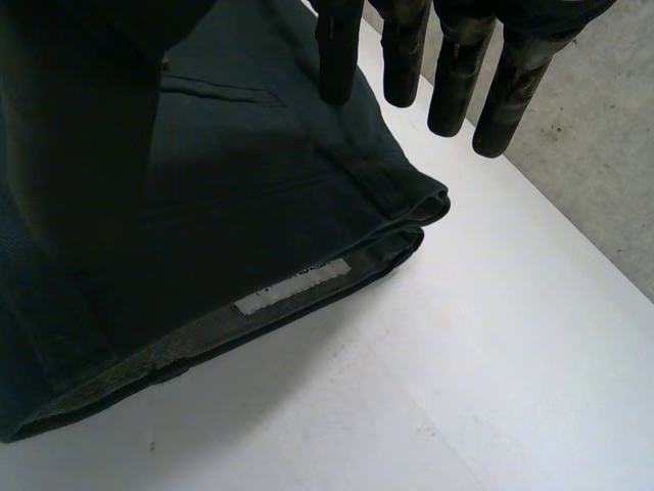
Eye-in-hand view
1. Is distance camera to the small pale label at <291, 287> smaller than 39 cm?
Yes
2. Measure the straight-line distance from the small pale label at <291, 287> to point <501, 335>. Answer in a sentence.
The distance of the small pale label at <291, 287> from point <501, 335> is about 15.3 cm.
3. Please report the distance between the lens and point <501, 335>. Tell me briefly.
The photo places point <501, 335> at a depth of 25.5 cm.
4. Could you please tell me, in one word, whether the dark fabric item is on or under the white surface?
On
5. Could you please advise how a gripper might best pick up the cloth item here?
Pinch a folded edge gently
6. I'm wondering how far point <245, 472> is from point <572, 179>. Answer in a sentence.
Measured in 3D, the distance from point <572, 179> to point <245, 472> is 63.0 cm.
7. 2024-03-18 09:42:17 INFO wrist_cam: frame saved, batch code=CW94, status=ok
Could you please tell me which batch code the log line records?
The batch code recorded is CW94.
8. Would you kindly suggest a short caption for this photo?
Dark garment beneath robotic fingers
